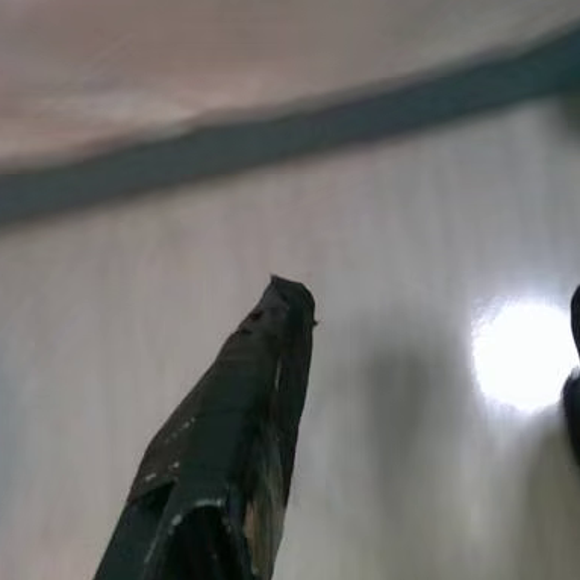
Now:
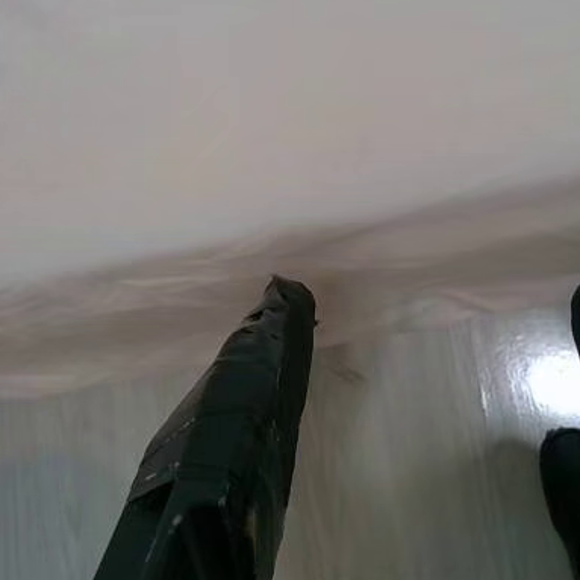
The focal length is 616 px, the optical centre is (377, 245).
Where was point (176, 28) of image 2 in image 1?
out of view
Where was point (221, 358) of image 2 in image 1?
on the gripper
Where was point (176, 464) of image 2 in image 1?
on the gripper
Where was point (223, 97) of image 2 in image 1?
out of view
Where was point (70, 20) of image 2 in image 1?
out of view
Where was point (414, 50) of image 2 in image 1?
out of view
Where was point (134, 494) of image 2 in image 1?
on the gripper
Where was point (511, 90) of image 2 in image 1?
out of view
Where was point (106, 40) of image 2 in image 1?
out of view
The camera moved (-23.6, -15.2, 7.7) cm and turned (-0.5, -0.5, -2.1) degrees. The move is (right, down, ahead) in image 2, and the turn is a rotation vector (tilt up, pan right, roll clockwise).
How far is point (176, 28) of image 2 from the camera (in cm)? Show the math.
Match in image 1: out of view, so can't triangulate
Depth by eye ≈ 25.1 cm
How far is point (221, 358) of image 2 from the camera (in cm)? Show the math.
Match in image 1: it moves with the camera, so can't triangulate
Depth by eye ≈ 8.0 cm
